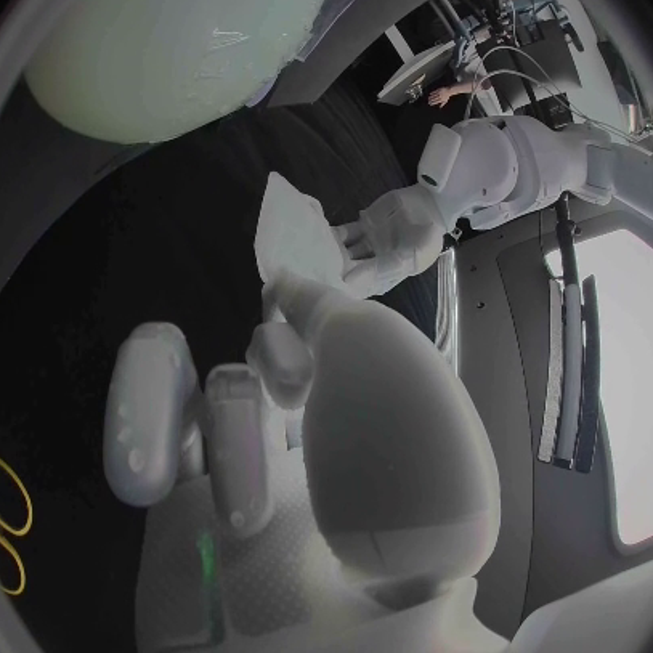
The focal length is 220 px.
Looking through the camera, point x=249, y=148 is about 71.9 cm away.
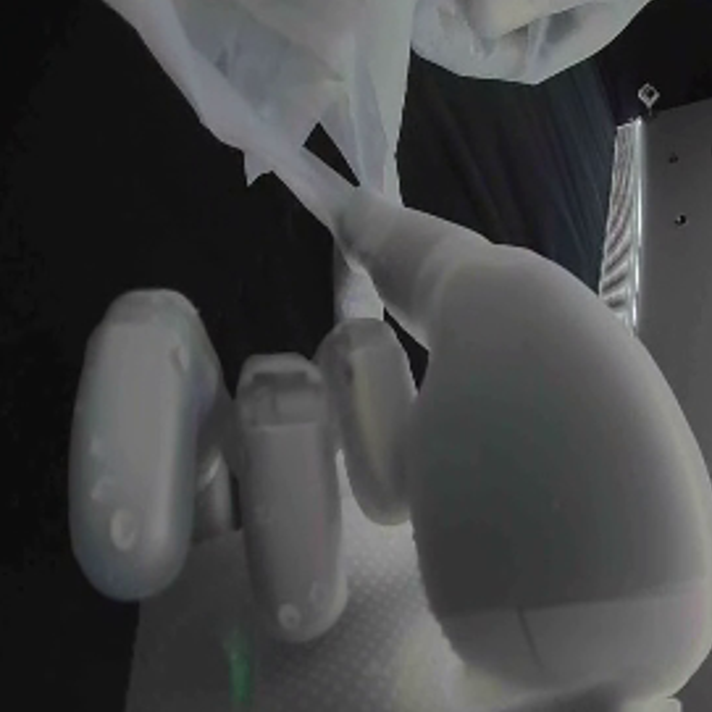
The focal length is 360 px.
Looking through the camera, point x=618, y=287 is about 151.2 cm away.
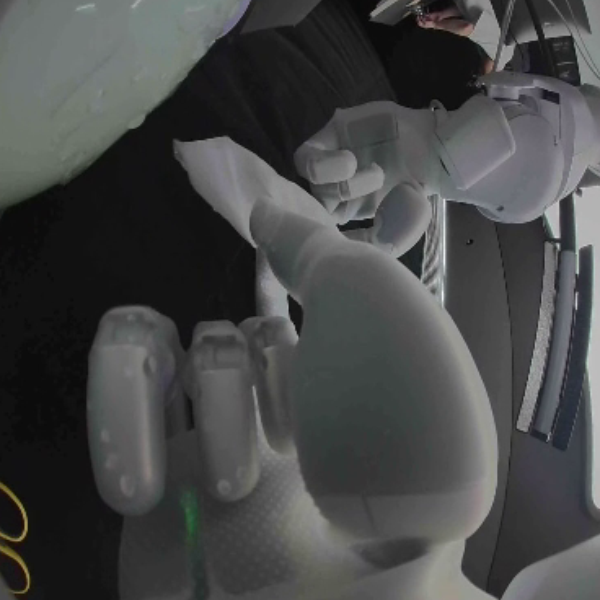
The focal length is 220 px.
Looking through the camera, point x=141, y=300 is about 43.9 cm away.
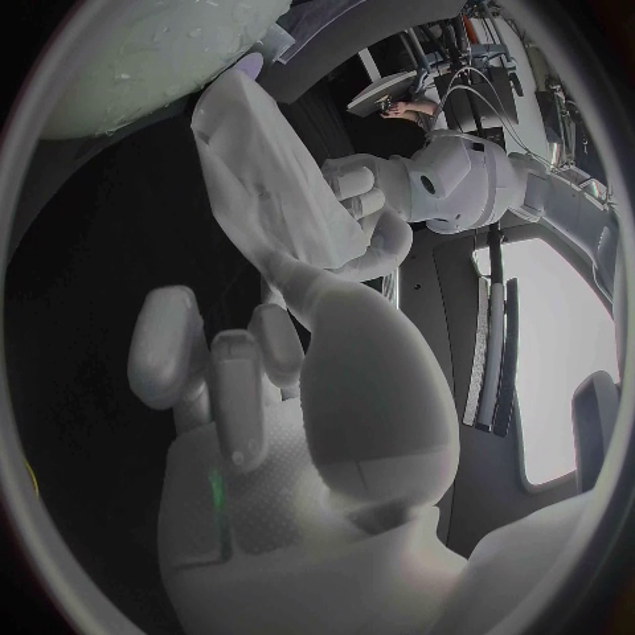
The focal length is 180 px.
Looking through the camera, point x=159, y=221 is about 37.8 cm away.
